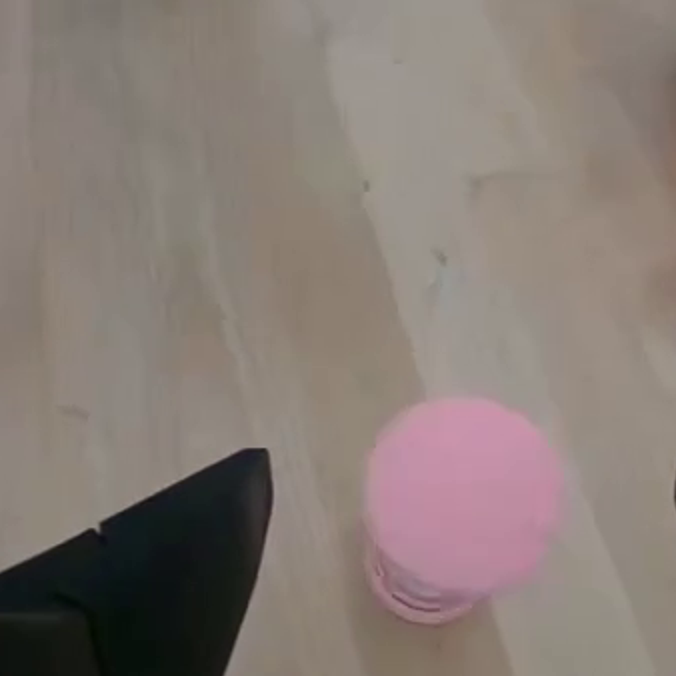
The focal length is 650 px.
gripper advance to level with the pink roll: 0.030 metres
